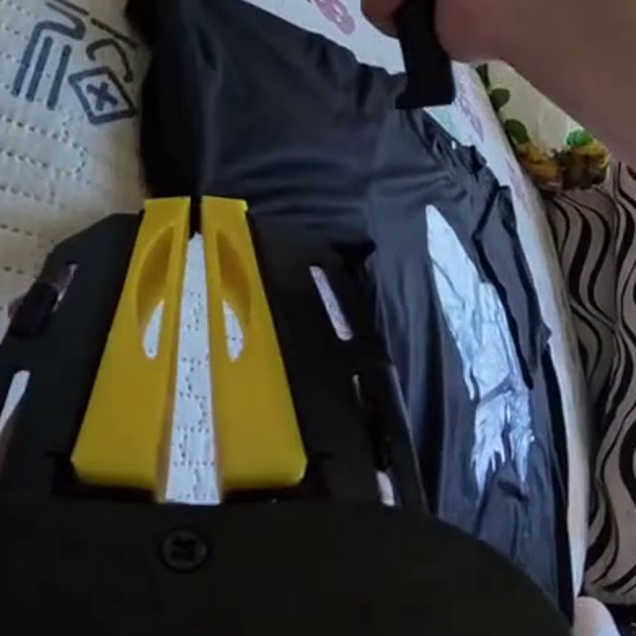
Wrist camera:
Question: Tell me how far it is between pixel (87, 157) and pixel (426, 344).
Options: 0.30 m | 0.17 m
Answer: 0.30 m

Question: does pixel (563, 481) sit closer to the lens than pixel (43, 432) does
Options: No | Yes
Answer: No

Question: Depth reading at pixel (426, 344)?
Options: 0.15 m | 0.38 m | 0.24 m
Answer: 0.38 m

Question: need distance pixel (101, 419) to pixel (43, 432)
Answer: 0.01 m.

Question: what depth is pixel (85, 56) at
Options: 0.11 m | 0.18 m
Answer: 0.18 m

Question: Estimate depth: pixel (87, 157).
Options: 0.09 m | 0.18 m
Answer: 0.18 m

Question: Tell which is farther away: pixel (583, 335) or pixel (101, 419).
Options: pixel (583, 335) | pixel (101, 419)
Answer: pixel (583, 335)

